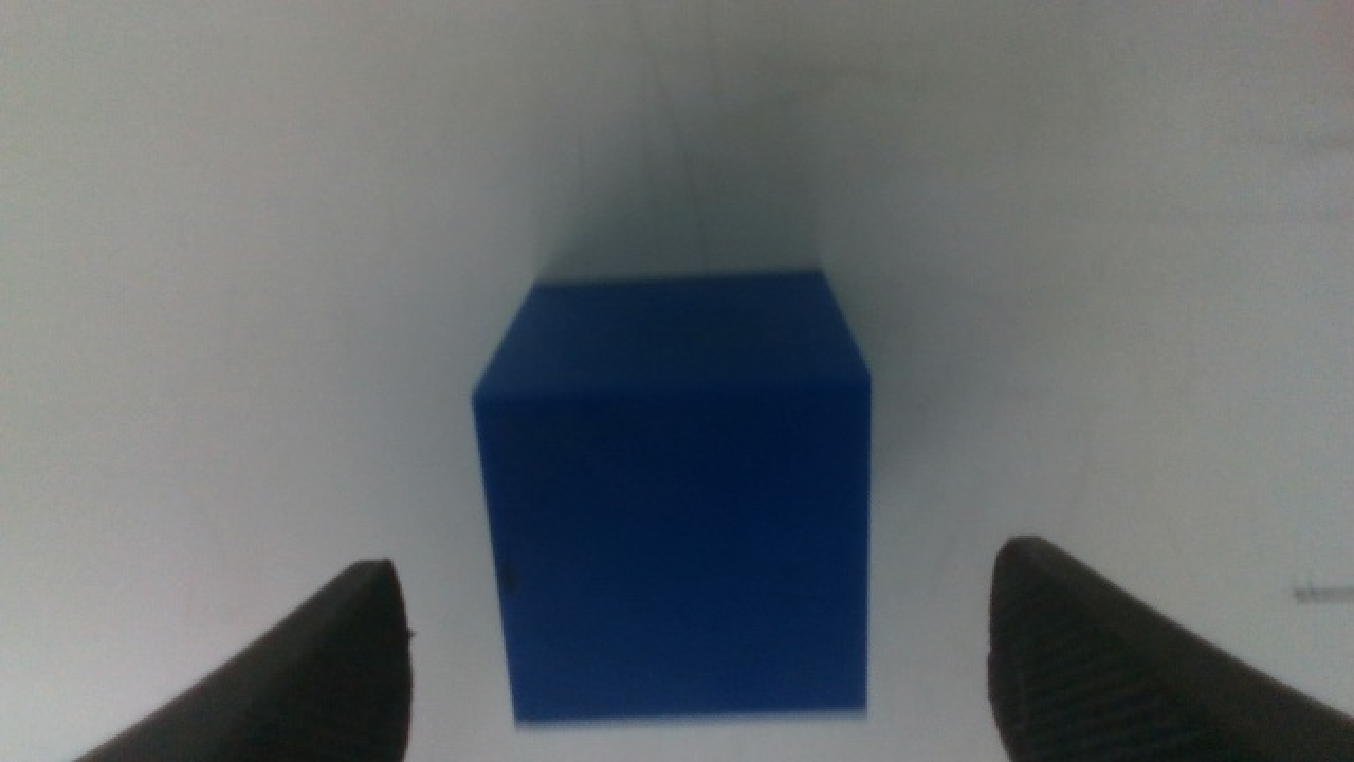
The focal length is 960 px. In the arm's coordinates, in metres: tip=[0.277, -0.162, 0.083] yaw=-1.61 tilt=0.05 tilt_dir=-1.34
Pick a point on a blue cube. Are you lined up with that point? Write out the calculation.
Blue cube: pixel (673, 390)
Spot straight below the gripper: (702, 585)
Error right in the picture ≈ -0.003 m
Error up in the picture ≈ 0.028 m
Picture right, in the arm's axes = (cos(yaw), sin(yaw)) = (cos(-1.61), sin(-1.61)) = (-0.039, -0.999)
Picture up, in the arm's axes = (-sin(yaw), cos(yaw)) = (0.999, -0.039)
Move = error right × picture right + error up × picture up = -0.003 × (-0.039, -0.999) + 0.028 × (0.999, -0.039) = (0.028, 0.002) m
New position = tip + move = (0.277, -0.162) + (0.028, 0.002) = (0.305, -0.160) m
Length of the move = √(0.028² + 0.002²) = 0.028 m
Lined up (within 0.02 m)? 0.028 ≥ 0.02, so no
